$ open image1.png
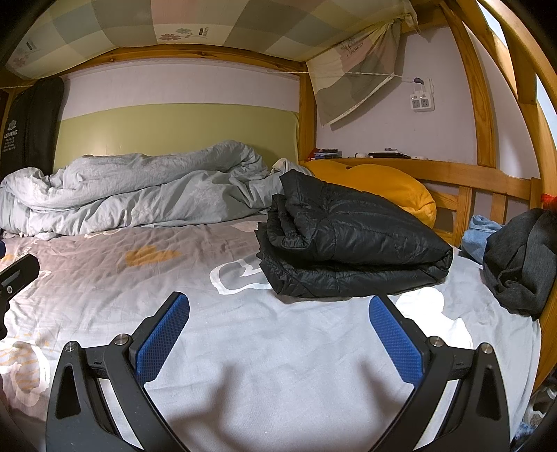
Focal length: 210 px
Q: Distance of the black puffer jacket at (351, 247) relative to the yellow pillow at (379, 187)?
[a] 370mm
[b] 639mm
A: a
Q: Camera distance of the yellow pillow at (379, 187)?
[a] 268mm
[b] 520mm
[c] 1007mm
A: b
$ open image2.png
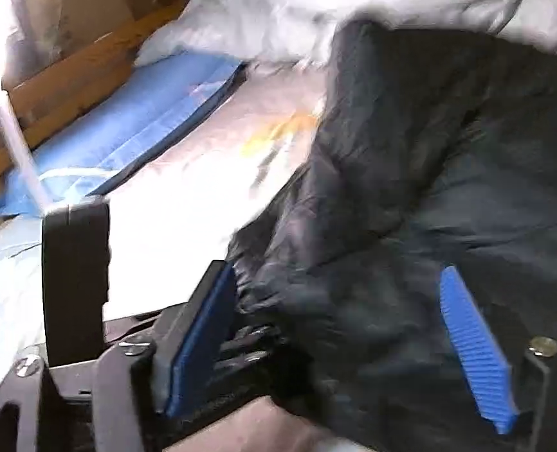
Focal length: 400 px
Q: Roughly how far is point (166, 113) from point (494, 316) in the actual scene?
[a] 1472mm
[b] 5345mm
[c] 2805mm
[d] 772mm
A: d
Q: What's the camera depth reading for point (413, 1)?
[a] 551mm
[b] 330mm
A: a
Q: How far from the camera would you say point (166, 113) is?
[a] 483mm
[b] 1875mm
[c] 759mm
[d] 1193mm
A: c
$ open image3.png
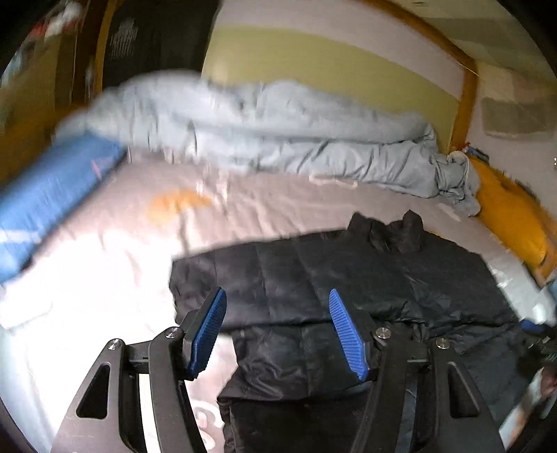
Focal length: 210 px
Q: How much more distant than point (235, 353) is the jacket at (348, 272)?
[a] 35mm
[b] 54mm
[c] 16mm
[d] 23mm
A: a
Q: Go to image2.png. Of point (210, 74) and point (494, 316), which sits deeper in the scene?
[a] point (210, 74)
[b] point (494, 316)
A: a
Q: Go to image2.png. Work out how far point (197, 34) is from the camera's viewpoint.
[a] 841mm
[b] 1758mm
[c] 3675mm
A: a
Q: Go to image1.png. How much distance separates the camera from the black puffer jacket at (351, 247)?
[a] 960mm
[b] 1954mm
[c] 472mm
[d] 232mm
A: d
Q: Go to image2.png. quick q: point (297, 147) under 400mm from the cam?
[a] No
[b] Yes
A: a
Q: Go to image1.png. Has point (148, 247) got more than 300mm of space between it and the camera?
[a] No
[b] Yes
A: b
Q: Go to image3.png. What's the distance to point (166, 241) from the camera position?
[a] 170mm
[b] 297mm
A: b
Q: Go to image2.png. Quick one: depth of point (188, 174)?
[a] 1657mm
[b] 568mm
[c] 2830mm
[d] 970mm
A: b
